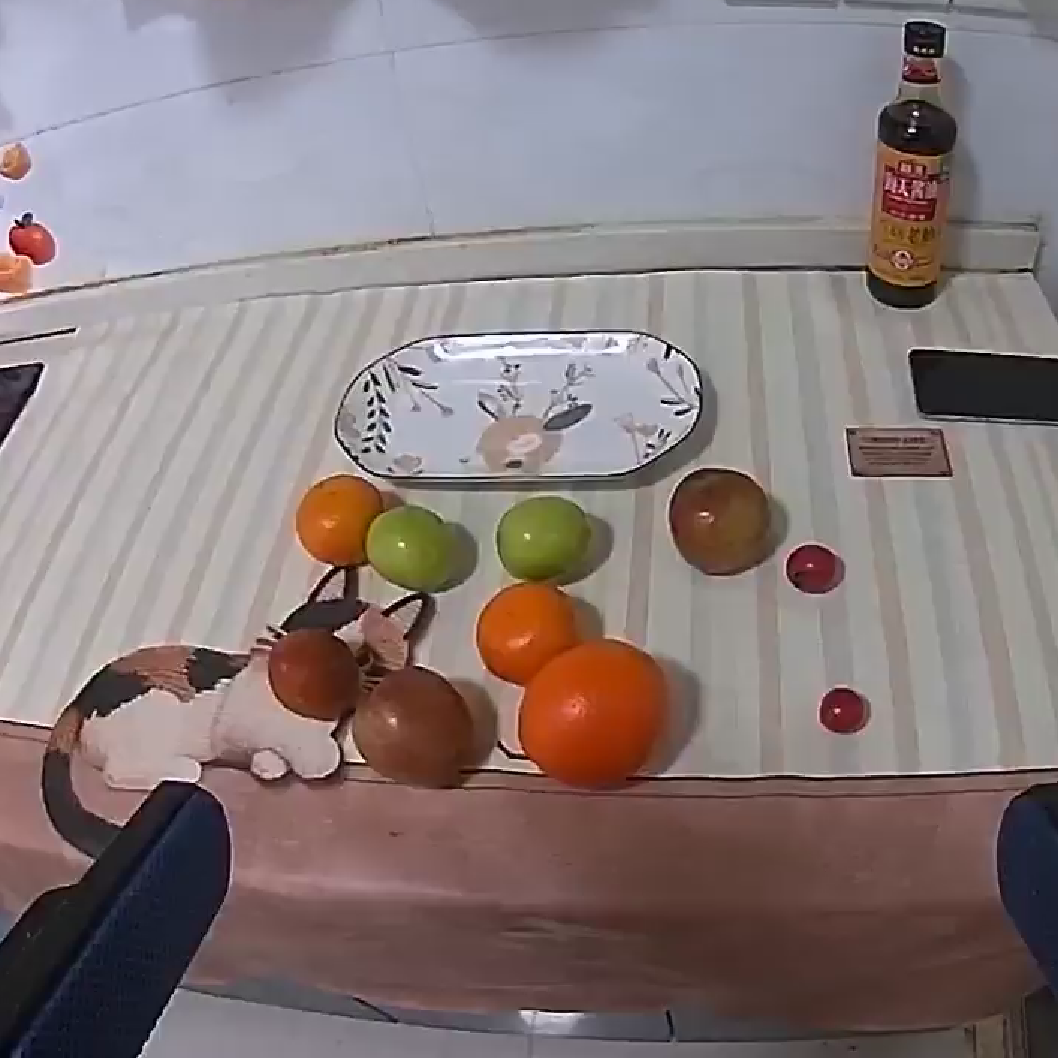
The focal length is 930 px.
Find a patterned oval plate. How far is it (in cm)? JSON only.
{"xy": [508, 409], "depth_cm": 71.3}
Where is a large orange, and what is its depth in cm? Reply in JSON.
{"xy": [599, 707], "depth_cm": 48.2}
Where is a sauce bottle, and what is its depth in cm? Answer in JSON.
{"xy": [915, 126], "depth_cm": 64.2}
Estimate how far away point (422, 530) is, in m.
0.595
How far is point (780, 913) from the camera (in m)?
0.459
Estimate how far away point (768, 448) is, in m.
0.672
